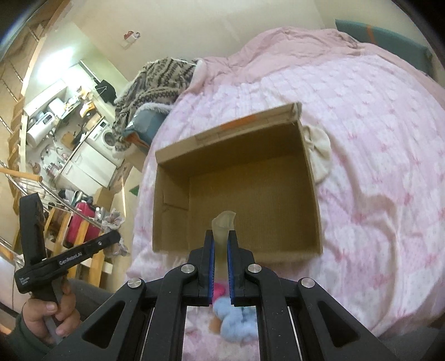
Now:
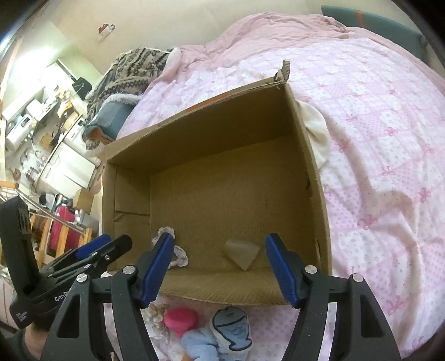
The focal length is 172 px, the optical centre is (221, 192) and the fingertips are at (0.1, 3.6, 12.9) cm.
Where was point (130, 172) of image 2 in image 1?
[175, 174]
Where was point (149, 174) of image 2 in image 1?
[189, 177]
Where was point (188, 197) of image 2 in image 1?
[221, 196]
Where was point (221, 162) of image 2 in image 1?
[249, 171]
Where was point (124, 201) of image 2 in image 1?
[170, 197]
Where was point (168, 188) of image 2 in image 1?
[205, 189]
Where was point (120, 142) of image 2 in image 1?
[167, 149]
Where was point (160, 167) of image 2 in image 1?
[200, 172]
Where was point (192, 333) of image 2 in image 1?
[223, 298]
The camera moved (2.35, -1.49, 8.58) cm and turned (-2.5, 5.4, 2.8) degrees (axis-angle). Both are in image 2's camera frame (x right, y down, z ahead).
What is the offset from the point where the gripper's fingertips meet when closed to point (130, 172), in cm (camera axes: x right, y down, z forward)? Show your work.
Same point in image 1: (175, 174)
Lens distortion: too large to triangulate
Depth ~ 27.9 cm
Right of the camera ~ -16.4 cm
Down from the camera ~ -3.6 cm
Offset = (right, down, depth) - fingertips = (-16.4, -3.6, 27.9) - (0.1, 3.6, 12.9) = (-16.5, -7.2, 15.0) cm
Between the fingers? no
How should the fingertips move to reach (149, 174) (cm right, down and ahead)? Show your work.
Same point in image 1: (189, 177)
Lens distortion: too large to triangulate
Depth ~ 31.1 cm
Right of the camera ~ -13.9 cm
Down from the camera ~ -3.6 cm
Offset = (right, down, depth) - fingertips = (-13.9, -3.6, 31.1) - (0.1, 3.6, 12.9) = (-14.0, -7.2, 18.2) cm
Between the fingers? no
